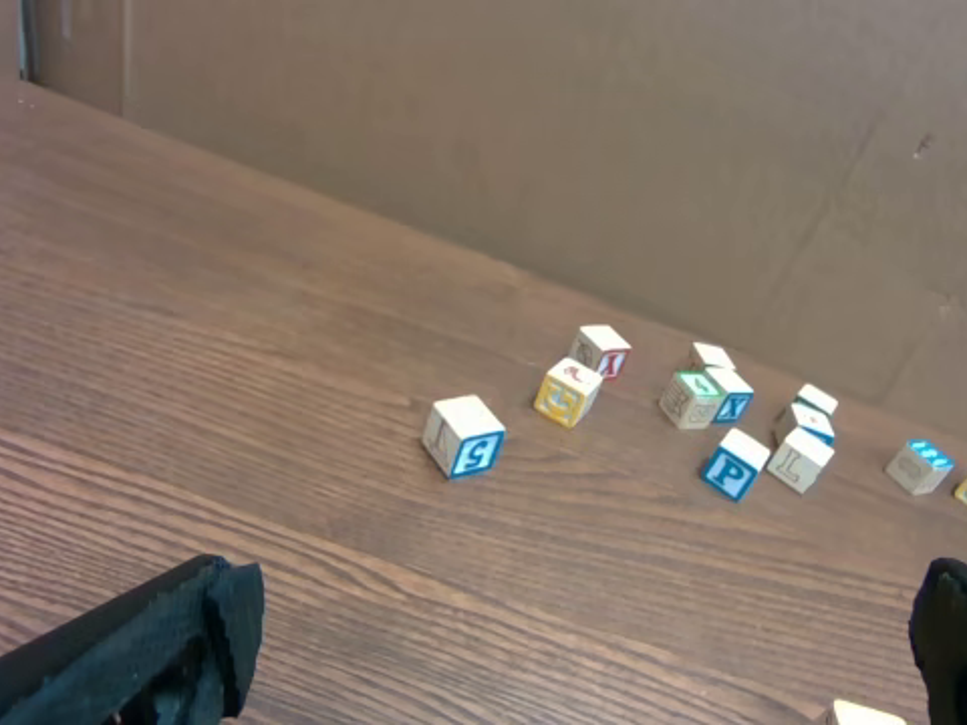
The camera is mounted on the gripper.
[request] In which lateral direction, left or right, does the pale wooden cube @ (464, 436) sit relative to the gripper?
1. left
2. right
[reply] 1. left
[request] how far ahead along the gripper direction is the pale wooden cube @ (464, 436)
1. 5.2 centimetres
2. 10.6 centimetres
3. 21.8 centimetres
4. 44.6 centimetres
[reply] 3. 21.8 centimetres
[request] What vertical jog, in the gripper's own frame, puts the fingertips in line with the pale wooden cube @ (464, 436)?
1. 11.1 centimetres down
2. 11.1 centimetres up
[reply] 1. 11.1 centimetres down
